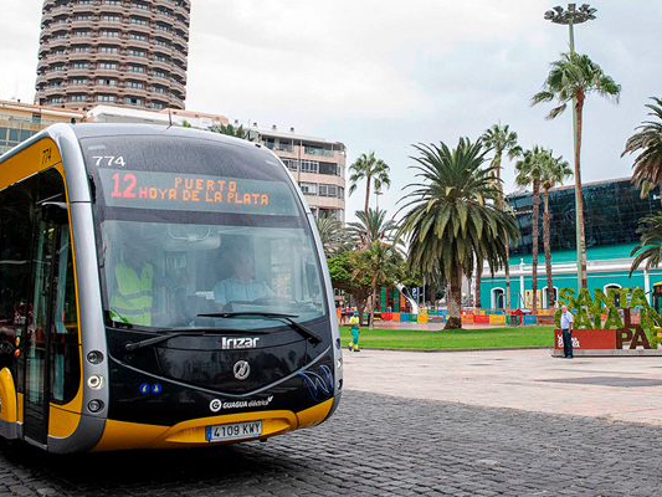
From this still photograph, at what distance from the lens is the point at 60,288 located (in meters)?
5.67

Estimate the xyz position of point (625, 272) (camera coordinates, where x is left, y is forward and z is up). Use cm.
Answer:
(-2716, 6757, -224)

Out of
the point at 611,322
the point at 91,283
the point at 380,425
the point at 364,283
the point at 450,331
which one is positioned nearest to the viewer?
the point at 91,283

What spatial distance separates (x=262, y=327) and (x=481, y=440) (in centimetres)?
340

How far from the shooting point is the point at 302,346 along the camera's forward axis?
5.98 metres

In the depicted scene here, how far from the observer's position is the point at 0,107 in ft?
250

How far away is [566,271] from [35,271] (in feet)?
227

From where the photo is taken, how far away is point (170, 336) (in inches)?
213

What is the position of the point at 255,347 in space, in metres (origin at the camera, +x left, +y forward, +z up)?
(0.59, 5.69, -0.77)

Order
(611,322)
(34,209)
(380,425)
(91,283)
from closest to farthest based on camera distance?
(91,283)
(34,209)
(380,425)
(611,322)

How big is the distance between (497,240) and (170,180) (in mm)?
39673

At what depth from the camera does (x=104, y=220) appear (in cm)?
564

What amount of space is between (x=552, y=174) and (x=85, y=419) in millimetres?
51650

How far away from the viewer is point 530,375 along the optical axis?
1650cm

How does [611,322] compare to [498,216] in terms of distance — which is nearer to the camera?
[611,322]

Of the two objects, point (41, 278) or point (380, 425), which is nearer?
point (41, 278)

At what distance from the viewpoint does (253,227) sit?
6.23 meters

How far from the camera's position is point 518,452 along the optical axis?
7201mm

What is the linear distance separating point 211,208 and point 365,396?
7.16m

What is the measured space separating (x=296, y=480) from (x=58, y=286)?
246 centimetres

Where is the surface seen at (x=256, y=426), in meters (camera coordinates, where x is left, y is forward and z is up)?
(0.59, 5.76, -1.41)

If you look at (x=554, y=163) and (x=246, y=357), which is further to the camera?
(x=554, y=163)

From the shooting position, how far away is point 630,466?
6.51 m
